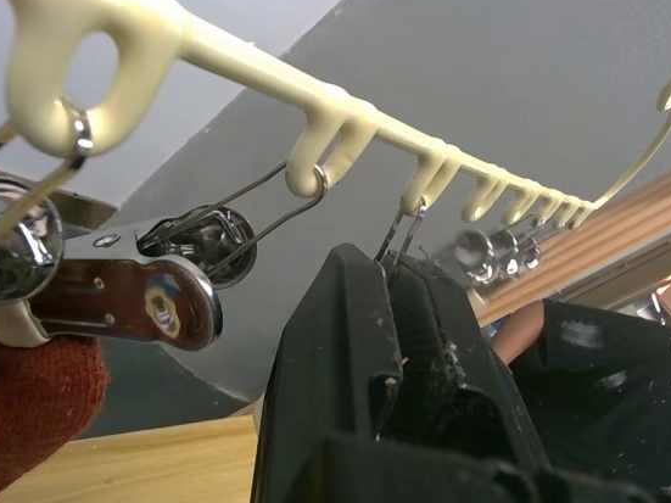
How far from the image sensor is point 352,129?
0.280ft

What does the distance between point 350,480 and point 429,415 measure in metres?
0.020

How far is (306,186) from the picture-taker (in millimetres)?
88

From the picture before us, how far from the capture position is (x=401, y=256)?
0.093m

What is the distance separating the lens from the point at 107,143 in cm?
7.0

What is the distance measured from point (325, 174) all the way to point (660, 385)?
991mm

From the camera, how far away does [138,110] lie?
0.069 metres

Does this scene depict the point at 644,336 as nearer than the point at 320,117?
No

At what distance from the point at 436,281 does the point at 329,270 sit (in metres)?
0.018

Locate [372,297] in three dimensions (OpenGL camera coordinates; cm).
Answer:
(0.5, -0.7, -7.3)

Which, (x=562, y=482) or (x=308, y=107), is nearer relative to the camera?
(x=562, y=482)

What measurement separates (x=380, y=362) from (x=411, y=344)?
0.010 metres

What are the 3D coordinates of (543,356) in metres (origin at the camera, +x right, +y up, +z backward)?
(0.400, -0.201, -0.922)

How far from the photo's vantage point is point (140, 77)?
0.214 ft

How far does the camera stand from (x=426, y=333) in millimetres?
72

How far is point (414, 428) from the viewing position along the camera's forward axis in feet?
0.217

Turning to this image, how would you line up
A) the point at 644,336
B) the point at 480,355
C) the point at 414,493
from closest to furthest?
the point at 414,493, the point at 480,355, the point at 644,336
